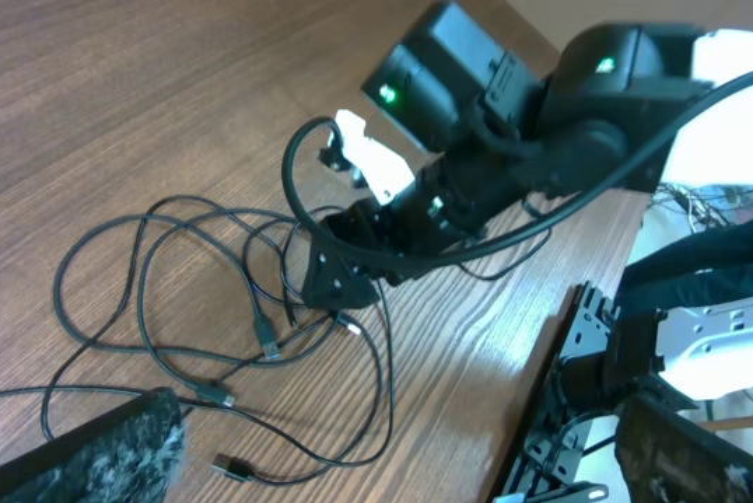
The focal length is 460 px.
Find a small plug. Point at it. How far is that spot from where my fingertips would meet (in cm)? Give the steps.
Where the fingertips would meet: pixel (401, 413), depth ~ 9.5 cm
Small plug: pixel (234, 468), depth ~ 36.2 cm
Forward = object depth - fingertip depth = 36.2 - 9.5 = 26.7 cm
Right of the fingertips ~ -13.7 cm
Down from the fingertips ~ 13.9 cm
Total distance = sqrt(forward**2 + right**2 + down**2) = sqrt(26.7**2 + (-13.7)**2 + 13.9**2) = 33.1 cm
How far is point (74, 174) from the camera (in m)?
0.40
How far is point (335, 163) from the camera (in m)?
0.35
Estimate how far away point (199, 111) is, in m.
0.47
